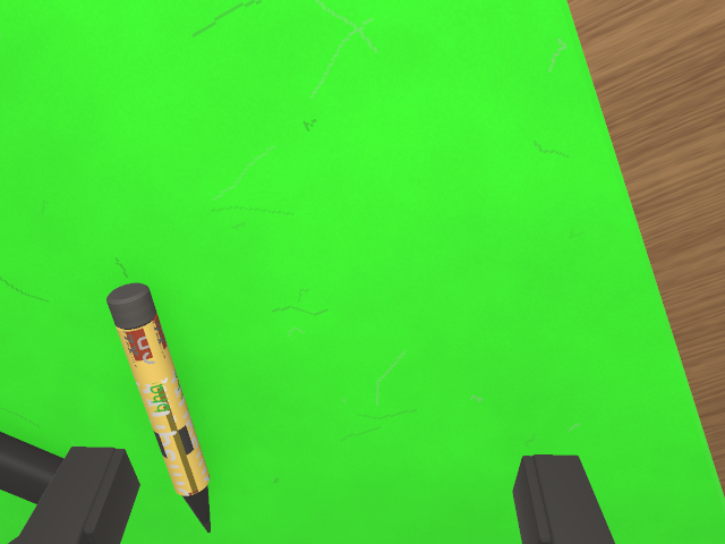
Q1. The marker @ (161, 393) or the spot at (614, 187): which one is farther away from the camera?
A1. the marker @ (161, 393)

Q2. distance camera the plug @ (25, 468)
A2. approx. 21.8 cm

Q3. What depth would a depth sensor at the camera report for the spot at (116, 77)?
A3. approx. 16.4 cm

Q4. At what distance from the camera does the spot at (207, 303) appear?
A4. approx. 19.4 cm

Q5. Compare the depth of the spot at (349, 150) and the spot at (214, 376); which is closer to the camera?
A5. the spot at (349, 150)

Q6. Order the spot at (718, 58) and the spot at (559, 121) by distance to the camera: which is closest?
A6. the spot at (559, 121)

